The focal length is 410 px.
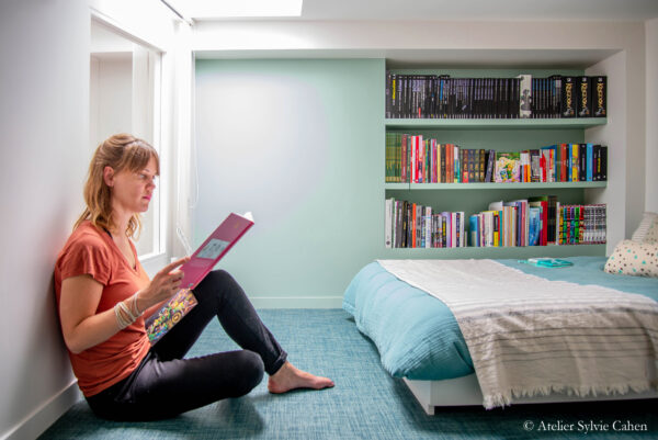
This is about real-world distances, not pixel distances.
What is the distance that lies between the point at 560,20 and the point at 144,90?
2.92 m

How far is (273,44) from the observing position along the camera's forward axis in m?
2.86

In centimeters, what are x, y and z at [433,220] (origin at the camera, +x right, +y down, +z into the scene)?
(79, 0, 305)

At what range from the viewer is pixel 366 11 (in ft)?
8.87

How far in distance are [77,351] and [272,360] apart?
70cm

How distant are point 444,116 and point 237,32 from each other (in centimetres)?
161

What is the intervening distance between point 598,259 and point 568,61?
1.54 meters

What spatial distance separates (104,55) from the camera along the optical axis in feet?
9.07

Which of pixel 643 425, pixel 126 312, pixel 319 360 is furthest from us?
pixel 319 360

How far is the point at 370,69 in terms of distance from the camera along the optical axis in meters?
3.07

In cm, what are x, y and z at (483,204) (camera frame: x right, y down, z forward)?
(127, -13, 334)

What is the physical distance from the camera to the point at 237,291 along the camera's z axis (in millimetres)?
1602

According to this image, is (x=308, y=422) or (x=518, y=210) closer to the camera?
(x=308, y=422)

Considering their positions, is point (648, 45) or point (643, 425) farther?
point (648, 45)

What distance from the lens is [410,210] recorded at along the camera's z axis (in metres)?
3.05

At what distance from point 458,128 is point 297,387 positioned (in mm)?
2417

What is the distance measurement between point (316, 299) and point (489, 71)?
2.28 m

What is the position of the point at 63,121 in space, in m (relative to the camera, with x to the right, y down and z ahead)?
(-0.98, -0.36, 1.49)

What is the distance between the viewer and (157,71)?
9.11ft

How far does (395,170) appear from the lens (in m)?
3.05

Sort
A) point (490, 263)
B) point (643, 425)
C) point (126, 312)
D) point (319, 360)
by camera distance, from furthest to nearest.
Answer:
point (490, 263), point (319, 360), point (643, 425), point (126, 312)

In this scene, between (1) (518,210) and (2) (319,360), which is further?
(1) (518,210)

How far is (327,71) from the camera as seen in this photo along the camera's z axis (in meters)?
3.08
